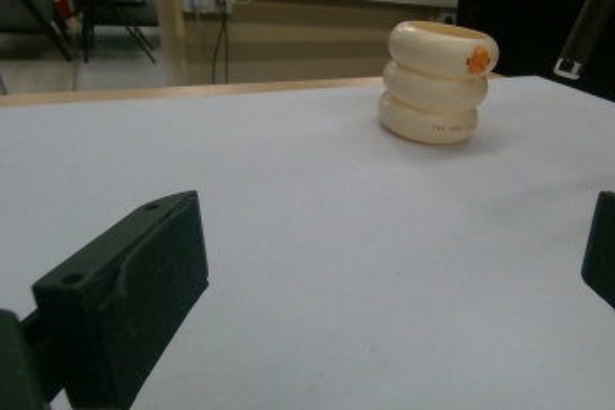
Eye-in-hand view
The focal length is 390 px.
The true width of the cup at pixel x=435, y=82 is 10.0 cm.
